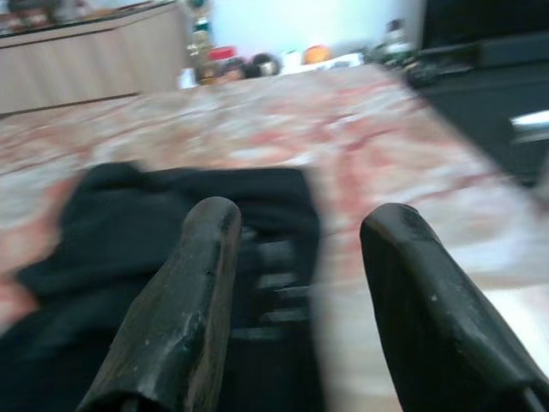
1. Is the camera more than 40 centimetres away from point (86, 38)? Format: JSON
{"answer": true}
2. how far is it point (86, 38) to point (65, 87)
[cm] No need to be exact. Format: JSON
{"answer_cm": 14}
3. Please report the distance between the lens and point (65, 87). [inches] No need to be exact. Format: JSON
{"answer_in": 34}
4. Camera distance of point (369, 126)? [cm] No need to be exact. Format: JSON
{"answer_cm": 38}
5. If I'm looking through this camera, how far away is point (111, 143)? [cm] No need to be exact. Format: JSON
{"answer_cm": 45}
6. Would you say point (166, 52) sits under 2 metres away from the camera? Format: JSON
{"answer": true}
